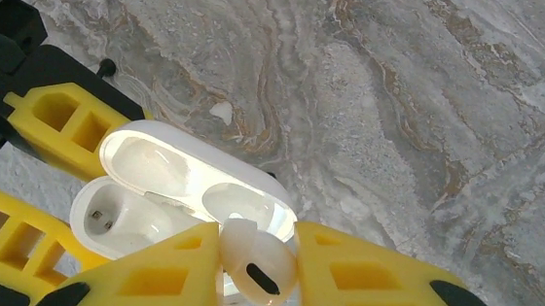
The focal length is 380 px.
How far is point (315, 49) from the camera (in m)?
0.352
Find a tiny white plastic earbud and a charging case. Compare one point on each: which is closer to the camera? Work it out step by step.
Tiny white plastic earbud: pixel (261, 265), depth ≈ 8.3 cm
Charging case: pixel (168, 183), depth ≈ 10.8 cm
Compare the depths: 8.3 < 10.8
Closer: tiny white plastic earbud
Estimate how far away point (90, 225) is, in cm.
10.6
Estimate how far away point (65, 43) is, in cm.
35.1
